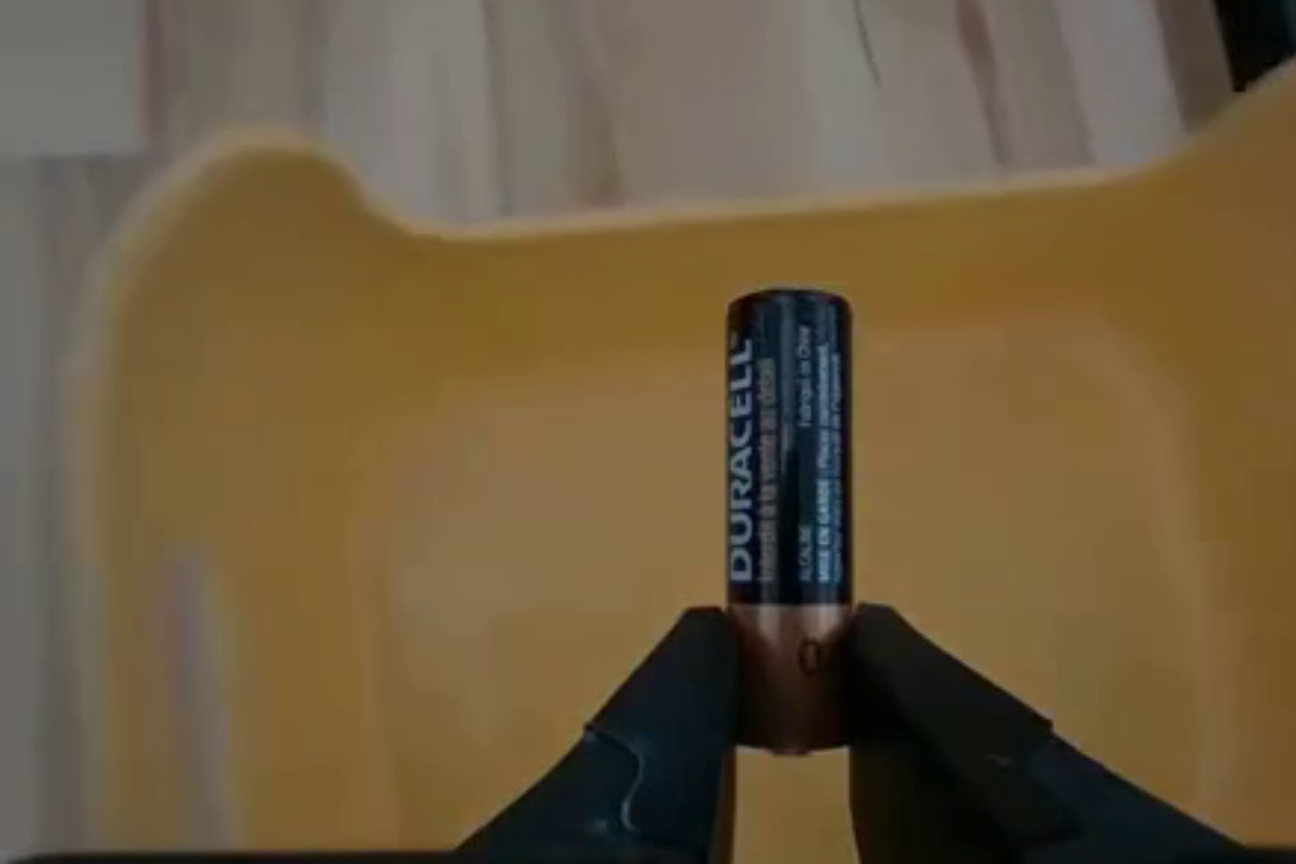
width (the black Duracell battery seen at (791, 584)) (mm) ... 12
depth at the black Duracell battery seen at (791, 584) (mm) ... 97
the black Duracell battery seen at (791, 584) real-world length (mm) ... 46
